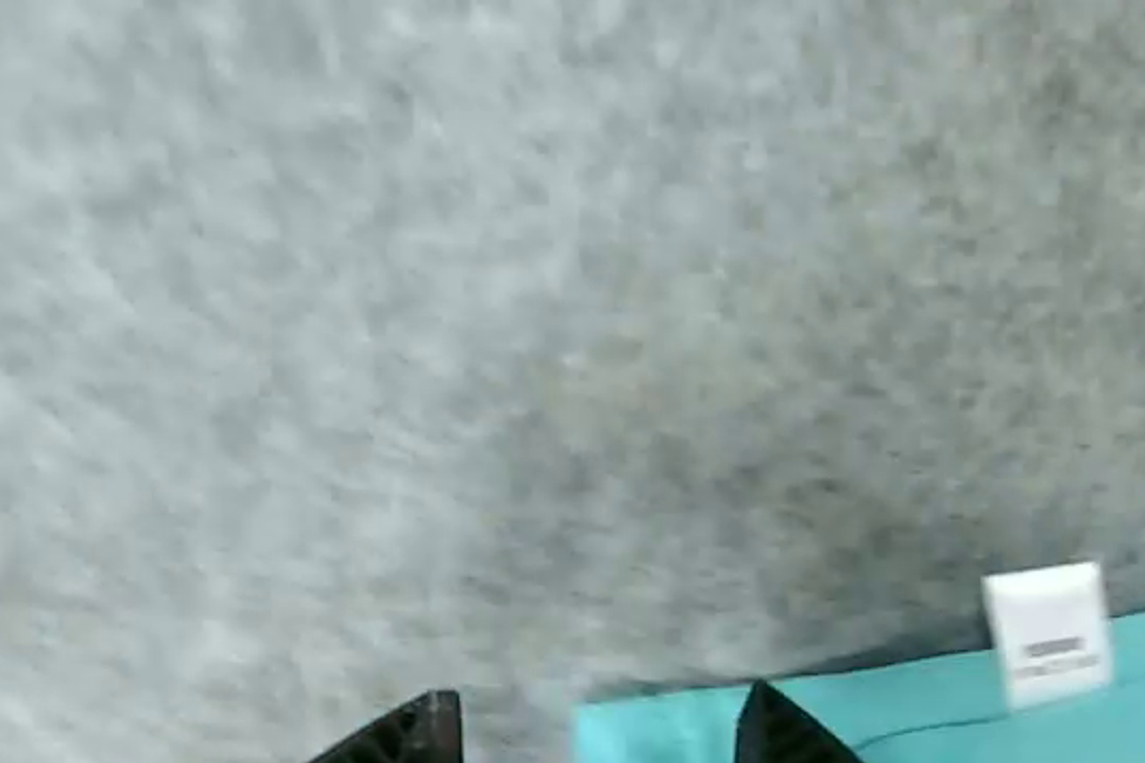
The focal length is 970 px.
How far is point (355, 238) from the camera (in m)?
0.119
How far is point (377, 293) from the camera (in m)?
0.122
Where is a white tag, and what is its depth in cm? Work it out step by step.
Pixel: (1041, 633)
Opposite edges: (991, 645), (1109, 625)
Size in pixels = √((1109 − 991)² + (645 − 625)²) = 120 px
Actual size ≈ 1.6 cm
Depth = focal length × actual size / size in pixels = 970 × 1.6 / 120 = 12.9 cm
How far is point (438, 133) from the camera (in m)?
0.115
